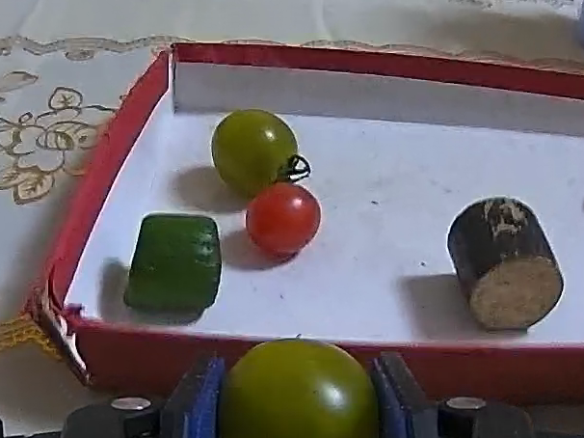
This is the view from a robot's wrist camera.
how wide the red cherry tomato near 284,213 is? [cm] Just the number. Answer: 2.7
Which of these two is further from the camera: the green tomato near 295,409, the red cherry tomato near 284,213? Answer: red cherry tomato
